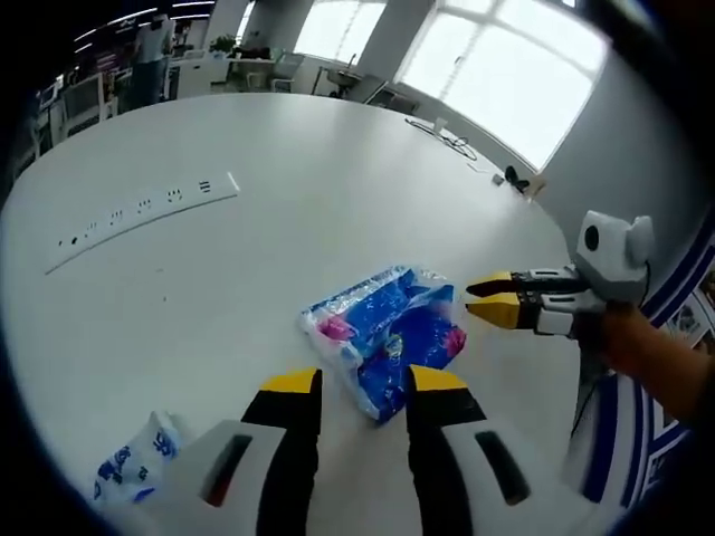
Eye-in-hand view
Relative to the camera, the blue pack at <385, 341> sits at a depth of 16.4 centimetres.
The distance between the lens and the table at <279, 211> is 24.8 centimetres.
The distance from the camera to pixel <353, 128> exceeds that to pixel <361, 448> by 42.6 centimetres.
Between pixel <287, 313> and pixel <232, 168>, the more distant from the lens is pixel <232, 168>.
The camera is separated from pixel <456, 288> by 27.6 centimetres.
